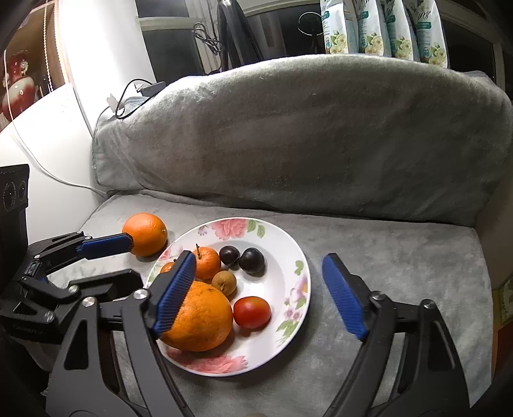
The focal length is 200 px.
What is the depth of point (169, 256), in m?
0.222
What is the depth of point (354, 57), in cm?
13.6
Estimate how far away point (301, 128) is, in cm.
19.7
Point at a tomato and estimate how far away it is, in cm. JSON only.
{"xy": [252, 311], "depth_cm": 14.8}
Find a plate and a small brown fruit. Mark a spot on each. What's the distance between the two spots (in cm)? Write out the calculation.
Plate: pixel (284, 285), depth ≈ 17.5 cm
Small brown fruit: pixel (225, 281), depth ≈ 18.4 cm
Offset across the image ≈ 5.8 cm
Depth offset = 18.4 - 17.5 = 0.9 cm
Straight-line distance = sqrt(offset across the image^2 + depth offset^2) = sqrt(5.8^2 + 0.9^2) = 5.9 cm
